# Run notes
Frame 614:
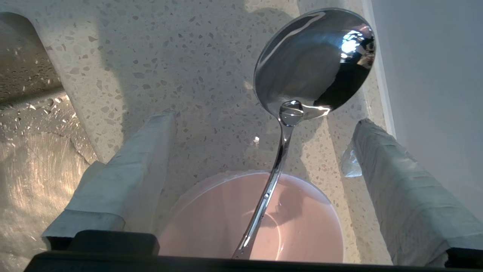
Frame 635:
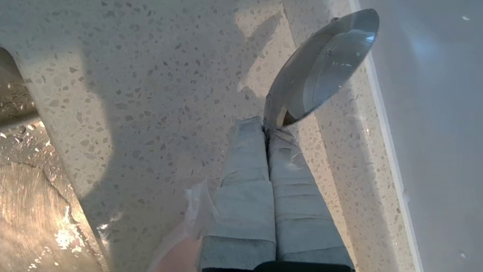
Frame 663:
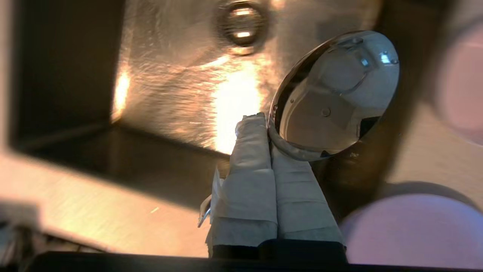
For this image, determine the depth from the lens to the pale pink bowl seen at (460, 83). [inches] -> About 9.8 inches.
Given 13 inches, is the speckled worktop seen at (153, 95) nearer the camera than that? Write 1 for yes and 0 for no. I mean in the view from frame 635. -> 1
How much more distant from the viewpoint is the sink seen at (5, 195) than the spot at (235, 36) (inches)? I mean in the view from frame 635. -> Roughly 5.3 inches farther from the camera.
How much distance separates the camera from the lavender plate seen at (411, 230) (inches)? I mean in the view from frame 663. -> Looks like 11.0 inches.
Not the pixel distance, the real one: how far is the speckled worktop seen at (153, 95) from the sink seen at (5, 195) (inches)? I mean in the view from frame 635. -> Estimated: 11.0 inches.
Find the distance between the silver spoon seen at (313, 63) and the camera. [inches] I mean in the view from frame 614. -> 3.8 inches from the camera.
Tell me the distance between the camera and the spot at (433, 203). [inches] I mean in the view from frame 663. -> Somewhere near 10.5 inches.
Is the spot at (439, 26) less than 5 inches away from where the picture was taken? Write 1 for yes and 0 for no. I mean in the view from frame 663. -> 0
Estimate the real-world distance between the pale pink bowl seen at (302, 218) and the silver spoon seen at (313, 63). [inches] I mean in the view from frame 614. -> Estimated: 4.2 inches.
